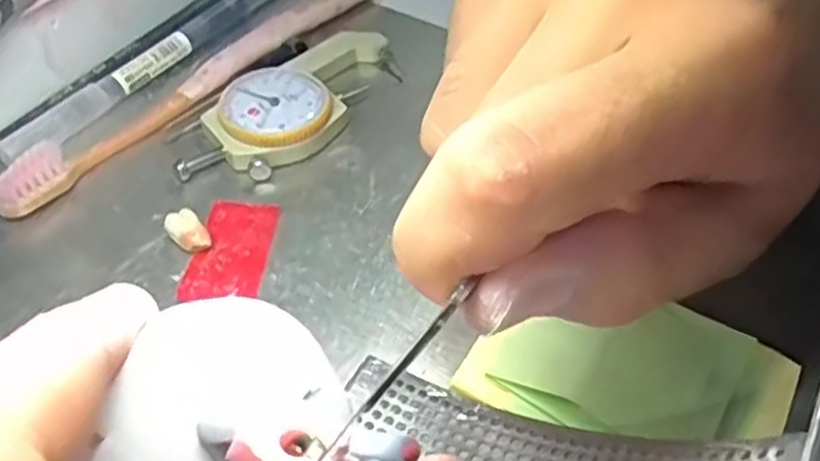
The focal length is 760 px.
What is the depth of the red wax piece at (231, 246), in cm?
22.8
